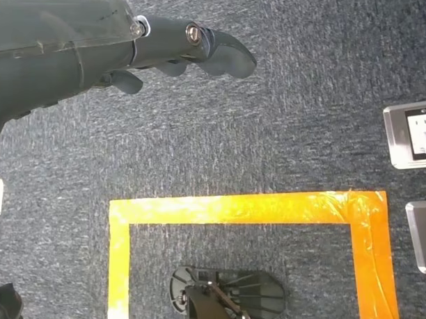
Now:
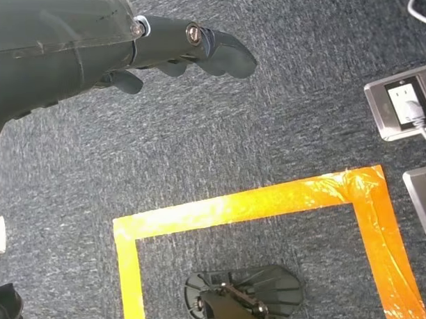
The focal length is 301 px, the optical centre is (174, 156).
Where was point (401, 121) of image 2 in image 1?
[415, 151]
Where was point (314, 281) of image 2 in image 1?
[299, 293]
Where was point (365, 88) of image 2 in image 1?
[384, 111]
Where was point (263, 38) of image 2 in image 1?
[289, 42]
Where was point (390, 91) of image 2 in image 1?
[409, 118]
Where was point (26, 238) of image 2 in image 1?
[23, 205]
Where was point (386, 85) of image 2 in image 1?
[407, 111]
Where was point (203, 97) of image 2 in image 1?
[218, 93]
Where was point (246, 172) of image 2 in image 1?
[249, 175]
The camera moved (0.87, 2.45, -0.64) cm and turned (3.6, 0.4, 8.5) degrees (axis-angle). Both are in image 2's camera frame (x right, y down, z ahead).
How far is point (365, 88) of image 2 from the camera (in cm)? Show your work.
Same point in image 1: (384, 111)
Lens distortion: small
Without the rotation = (384, 111) rotated by (-3.6, -0.4, -8.5) degrees = (371, 100)
Parallax in y = 100 - 88 = 12 px
Pixels from centre = 100 - 156 = -56 px
Depth = (focal length * move down - pixels from centre * move ahead) / parallax = (301 * 2.45 - (-56) * (-0.64)) / 12 = (737.45 - 35.84) / 12 = 701.61 / 12 = 58.5 cm
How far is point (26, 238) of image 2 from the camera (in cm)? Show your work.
Same point in image 1: (23, 205)
Lens distortion: small
Without the rotation = (23, 205) rotated by (-3.6, -0.4, -8.5) degrees = (29, 247)
Parallax in y = 247 - 238 = 9 px, too small to triangulate
Depth by eye ≈ 92.8 cm
